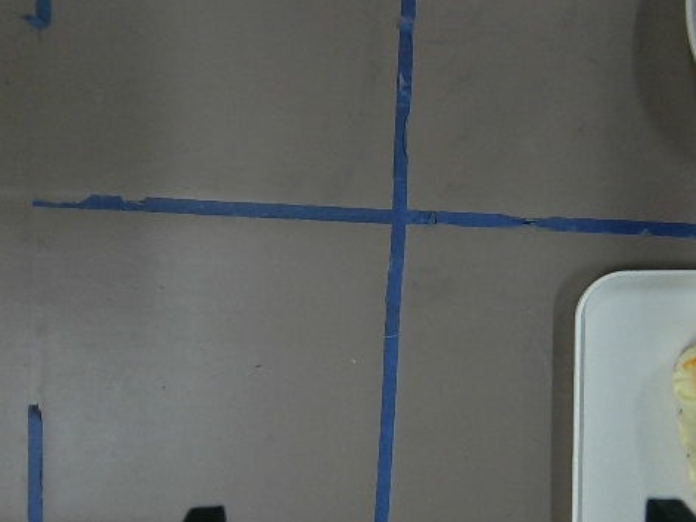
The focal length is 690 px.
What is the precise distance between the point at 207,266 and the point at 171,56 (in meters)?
0.143

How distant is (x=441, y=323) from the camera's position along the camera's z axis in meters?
0.484

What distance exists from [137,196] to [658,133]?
0.364 m

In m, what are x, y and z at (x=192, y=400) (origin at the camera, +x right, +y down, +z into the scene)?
(-0.109, 0.098, 0.487)

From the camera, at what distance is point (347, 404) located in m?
0.488

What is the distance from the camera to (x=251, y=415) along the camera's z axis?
48.8cm

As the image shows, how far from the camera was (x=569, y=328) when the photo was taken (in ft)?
1.589

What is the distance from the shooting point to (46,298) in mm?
481

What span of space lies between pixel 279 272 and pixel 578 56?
10.08 inches

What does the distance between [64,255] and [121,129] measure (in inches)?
3.75

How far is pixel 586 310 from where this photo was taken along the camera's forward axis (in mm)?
481

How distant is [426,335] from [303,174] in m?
0.142

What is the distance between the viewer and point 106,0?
46.7 centimetres

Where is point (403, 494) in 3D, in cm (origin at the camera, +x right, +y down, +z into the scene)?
(4.0, 16.9, 49.2)

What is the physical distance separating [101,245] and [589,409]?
0.362m

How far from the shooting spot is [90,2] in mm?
467

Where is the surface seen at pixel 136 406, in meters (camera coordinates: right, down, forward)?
(-0.148, 0.102, 0.487)

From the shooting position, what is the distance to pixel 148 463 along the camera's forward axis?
0.490 m
